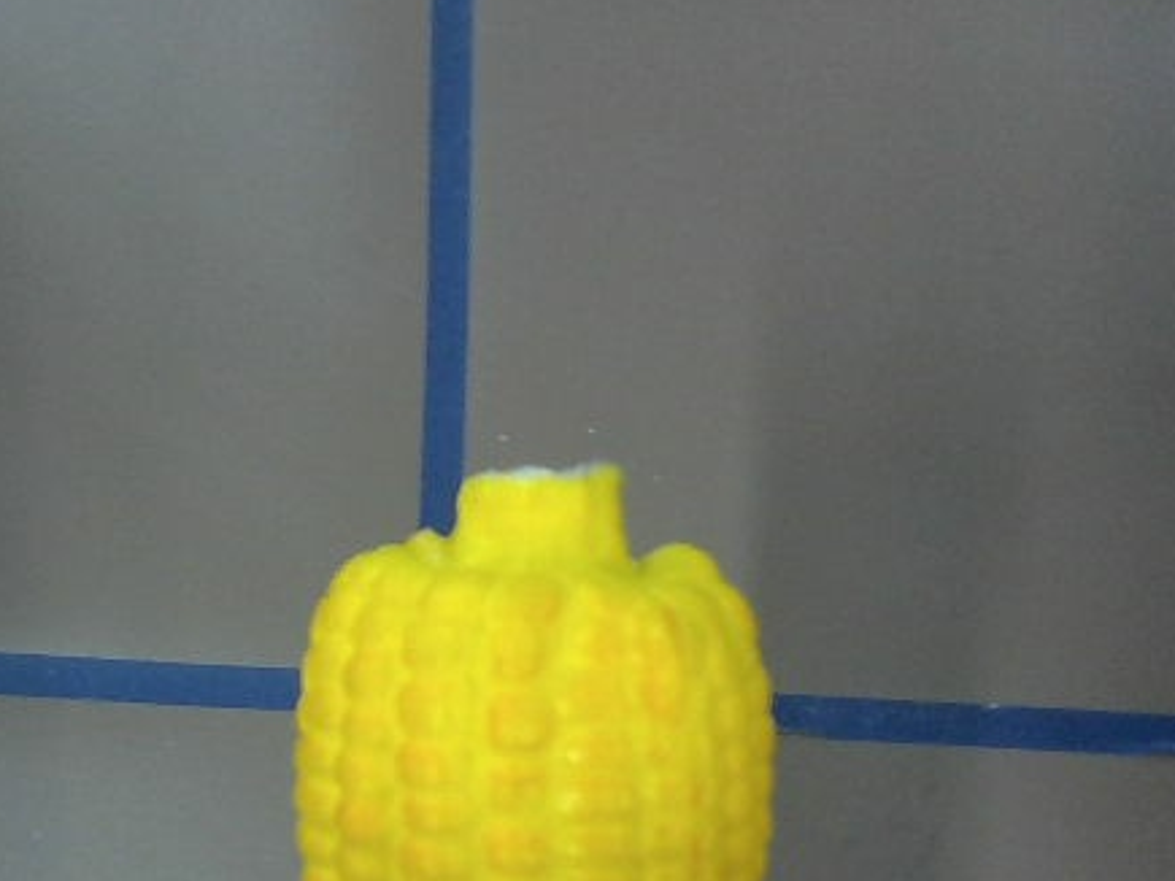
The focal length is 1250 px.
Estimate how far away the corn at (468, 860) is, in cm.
12.8
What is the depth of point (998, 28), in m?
0.304
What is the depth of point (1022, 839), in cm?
29.4
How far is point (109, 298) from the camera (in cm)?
30.8
